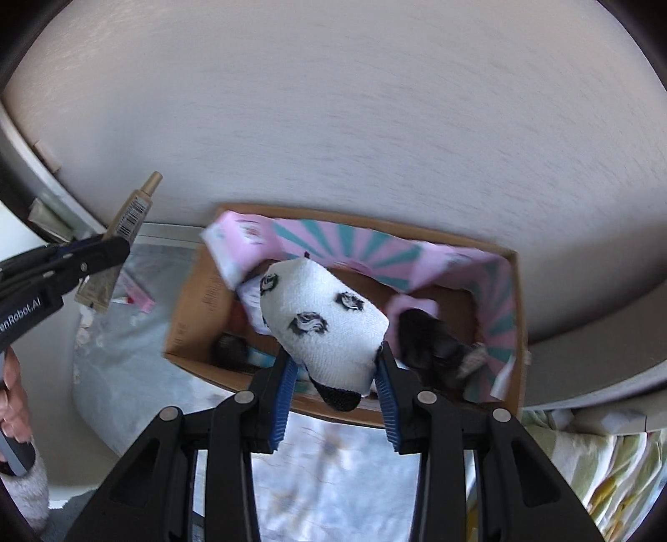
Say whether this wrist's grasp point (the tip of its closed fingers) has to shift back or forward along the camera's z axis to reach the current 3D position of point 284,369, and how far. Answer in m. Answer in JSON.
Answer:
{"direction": "back", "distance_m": 0.036}

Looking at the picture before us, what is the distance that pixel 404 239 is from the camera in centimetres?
22.8

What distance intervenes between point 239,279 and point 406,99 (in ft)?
0.851

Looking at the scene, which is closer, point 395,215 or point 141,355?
point 395,215

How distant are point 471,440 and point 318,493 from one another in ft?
0.796

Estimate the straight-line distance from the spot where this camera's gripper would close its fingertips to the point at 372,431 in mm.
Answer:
163

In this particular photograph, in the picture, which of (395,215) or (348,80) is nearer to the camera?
(348,80)

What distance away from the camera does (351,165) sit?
0.609 ft

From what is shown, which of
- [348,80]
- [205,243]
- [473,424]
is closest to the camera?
[473,424]

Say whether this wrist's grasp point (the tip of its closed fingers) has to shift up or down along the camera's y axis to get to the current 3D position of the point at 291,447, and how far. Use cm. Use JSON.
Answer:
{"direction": "down", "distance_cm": 14.3}

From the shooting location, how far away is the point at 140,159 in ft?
0.692

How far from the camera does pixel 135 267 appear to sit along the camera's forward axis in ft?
1.166

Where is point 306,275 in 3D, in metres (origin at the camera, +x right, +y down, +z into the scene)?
(-0.011, -0.003, 0.110)

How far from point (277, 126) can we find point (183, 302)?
18.4 centimetres

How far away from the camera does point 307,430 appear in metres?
0.242

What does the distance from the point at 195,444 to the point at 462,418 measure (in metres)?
0.085

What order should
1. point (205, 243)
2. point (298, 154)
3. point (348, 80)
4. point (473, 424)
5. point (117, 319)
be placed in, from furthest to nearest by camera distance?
point (117, 319), point (205, 243), point (298, 154), point (348, 80), point (473, 424)

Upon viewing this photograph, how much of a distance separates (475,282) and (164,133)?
0.356m

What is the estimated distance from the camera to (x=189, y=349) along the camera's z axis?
0.232 m

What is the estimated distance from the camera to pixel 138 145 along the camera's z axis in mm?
189

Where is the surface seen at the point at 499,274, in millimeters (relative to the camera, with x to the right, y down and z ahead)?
(161, -8, 208)

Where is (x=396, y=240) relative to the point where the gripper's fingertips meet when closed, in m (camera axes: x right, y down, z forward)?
(0.056, -0.074, 0.090)

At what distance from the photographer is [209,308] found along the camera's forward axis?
0.856 ft

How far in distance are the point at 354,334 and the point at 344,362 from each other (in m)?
0.013

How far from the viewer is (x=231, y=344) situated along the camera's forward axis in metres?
0.259

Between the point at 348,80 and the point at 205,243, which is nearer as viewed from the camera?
the point at 348,80

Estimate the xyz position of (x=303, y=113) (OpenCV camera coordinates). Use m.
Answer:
(-0.019, -0.118, 0.149)
